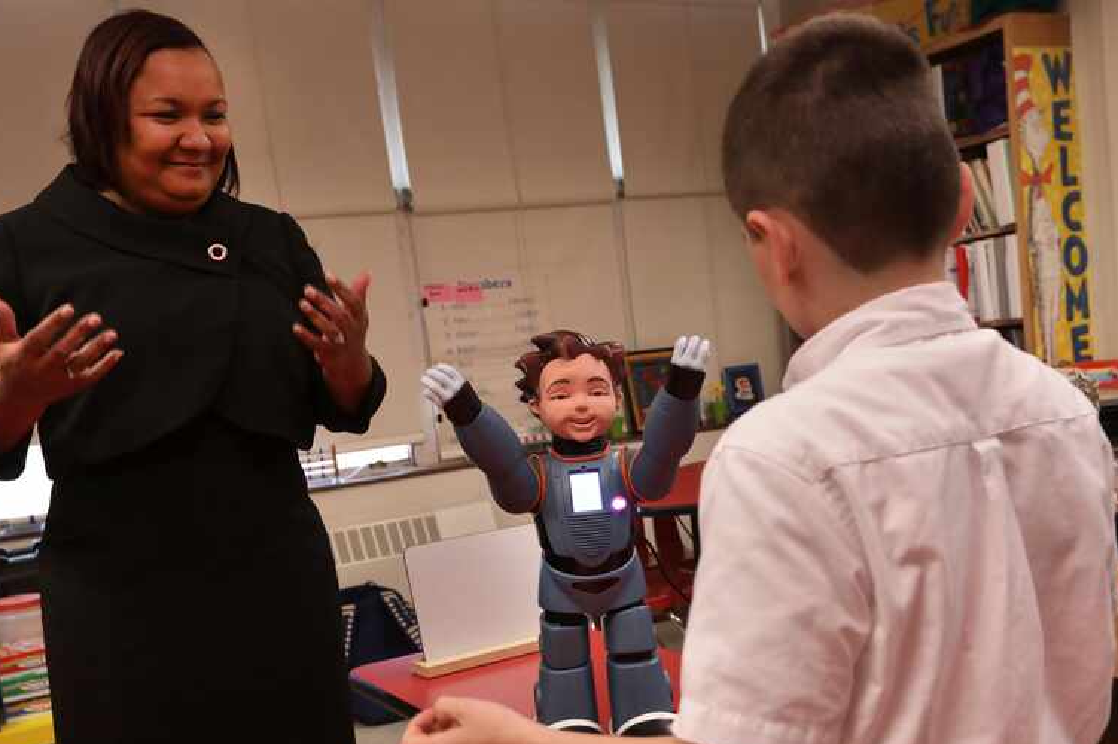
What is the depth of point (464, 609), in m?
1.730
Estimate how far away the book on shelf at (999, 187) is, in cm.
408.2
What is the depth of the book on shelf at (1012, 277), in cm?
417.6
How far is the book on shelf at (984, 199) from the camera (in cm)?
418.0
